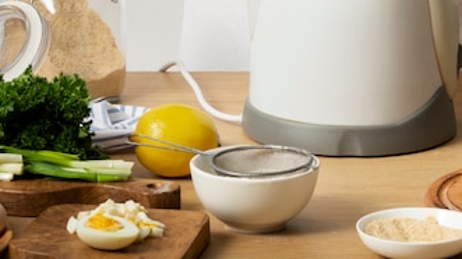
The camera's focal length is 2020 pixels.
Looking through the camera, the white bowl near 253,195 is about 1.784 meters away.
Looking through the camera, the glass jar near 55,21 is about 2.155 meters away.
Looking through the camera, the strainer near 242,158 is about 1.839 meters away.
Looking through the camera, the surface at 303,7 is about 1.989 meters away.
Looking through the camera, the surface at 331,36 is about 1.981 meters away.
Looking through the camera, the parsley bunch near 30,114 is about 1.903 meters away.
